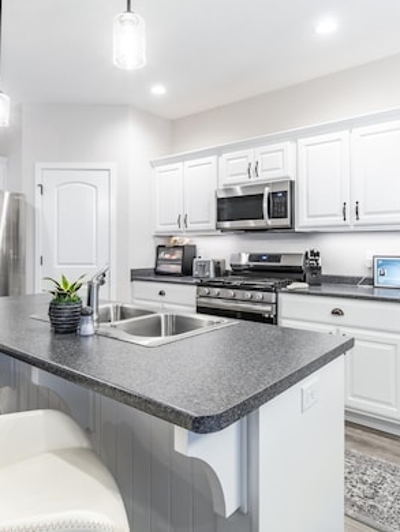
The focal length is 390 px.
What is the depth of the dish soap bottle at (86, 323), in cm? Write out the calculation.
Edge pixels: (88, 306), (86, 336)
Actual size ≈ 11.6 cm
Size in the image = √((88 − 86)² + (336 − 306)²) = 30 px
Depth = focal length × actual size / size in the image = 390 × 11.6 / 30 = 150.8 cm
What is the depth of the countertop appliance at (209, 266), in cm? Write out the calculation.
Edge pixels: (192, 268), (225, 268)
Actual size ≈ 33.6 cm
Size in the image = 225 − 192 = 33 px
Depth = focal length × actual size / size in the image = 390 × 33.6 / 33 = 397.1 cm
